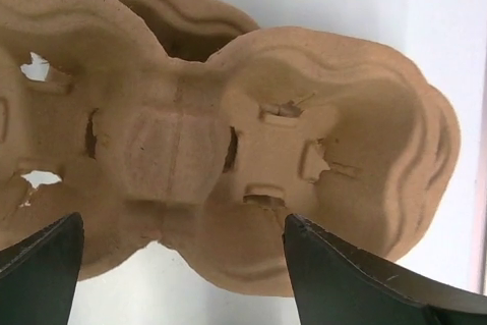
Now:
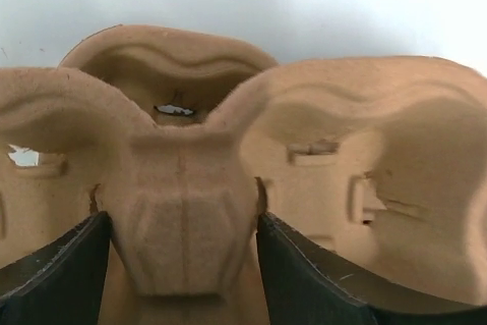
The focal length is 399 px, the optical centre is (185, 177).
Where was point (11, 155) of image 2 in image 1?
[24, 67]
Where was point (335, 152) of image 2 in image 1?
[297, 117]
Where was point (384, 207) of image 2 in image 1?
[328, 168]
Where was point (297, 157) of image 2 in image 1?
[267, 115]
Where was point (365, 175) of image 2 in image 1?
[318, 141]
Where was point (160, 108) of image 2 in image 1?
hidden
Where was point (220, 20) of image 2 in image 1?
out of view
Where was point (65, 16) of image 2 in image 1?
out of view
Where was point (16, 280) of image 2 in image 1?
on the gripper
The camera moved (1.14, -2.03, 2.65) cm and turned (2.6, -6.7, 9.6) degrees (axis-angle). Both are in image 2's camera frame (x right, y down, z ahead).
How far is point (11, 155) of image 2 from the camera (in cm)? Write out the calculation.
Match in image 1: (24, 67)
Lens distortion: small
Without the rotation = (24, 67) rotated by (-2.6, 6.7, -9.6) degrees = (64, 113)
Shift in x = 64 - 11 = 53 px
Pixels from centre = 64 - 185 = -121 px
Depth = (focal length · move right - pixels from centre · move ahead) / shift = (399 · 1.14 - (-121) · 2.65) / 53 = (454.86 - (-320.65)) / 53 = 775.51 / 53 = 14.6 cm
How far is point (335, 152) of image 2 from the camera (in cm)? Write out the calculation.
Match in image 1: (297, 117)
Lens distortion: small
Without the rotation = (297, 117) rotated by (-2.6, 6.7, -9.6) degrees = (337, 111)
Shift in y = 111 - 152 = -41 px
Pixels from centre = 111 - 177 = -66 px
Depth = (focal length · move down - pixels from centre · move ahead) / shift = (399 · (-2.03) - (-66) · 2.65) / (-41) = (-809.97 - (-174.9)) / (-41) = -635.07 / (-41) = 15.5 cm
